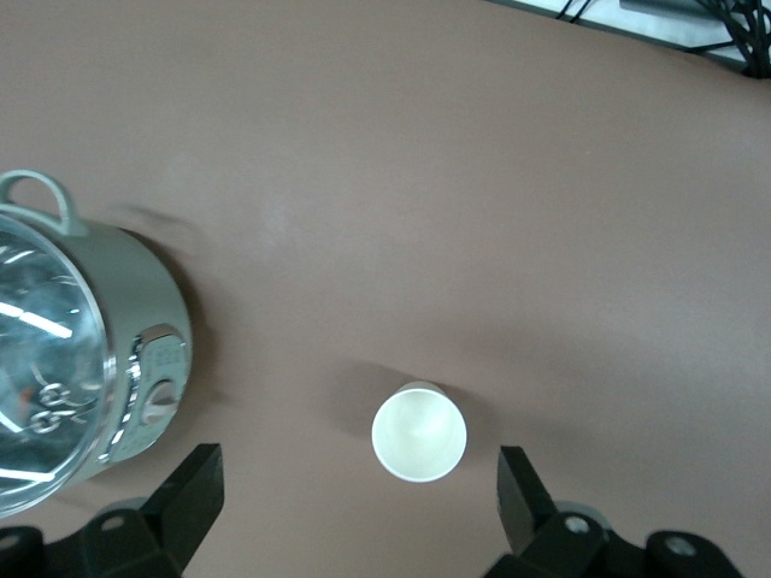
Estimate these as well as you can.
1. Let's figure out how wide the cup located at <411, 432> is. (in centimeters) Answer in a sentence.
The width of the cup located at <411, 432> is 7.6 cm.
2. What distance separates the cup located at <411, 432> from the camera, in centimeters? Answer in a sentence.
Seen from the camera, the cup located at <411, 432> lies at a depth of 39.8 cm.
